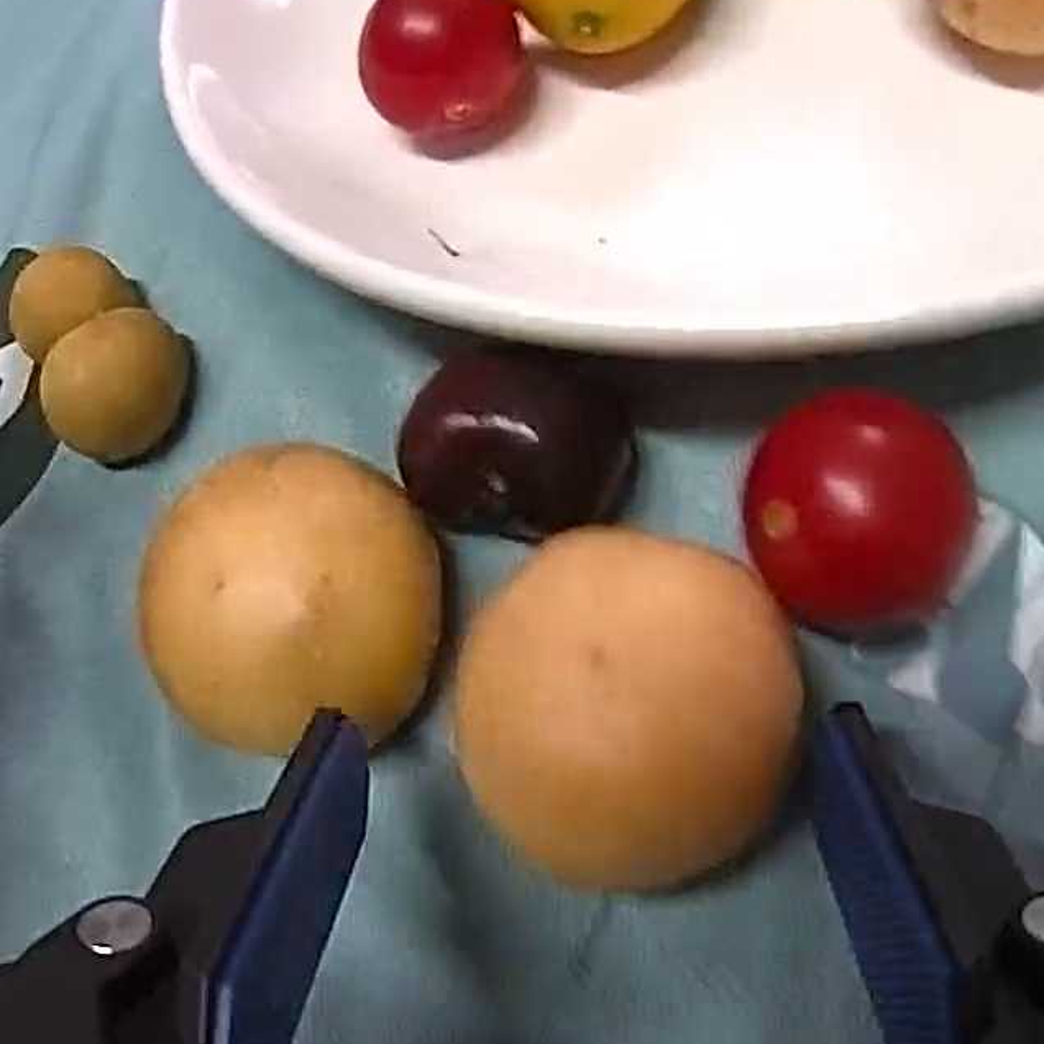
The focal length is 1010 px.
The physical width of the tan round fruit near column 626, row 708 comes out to 41 millimeters.
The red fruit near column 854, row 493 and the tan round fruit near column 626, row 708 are 37 millimeters apart.
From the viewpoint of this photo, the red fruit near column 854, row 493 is 116 millimeters away.
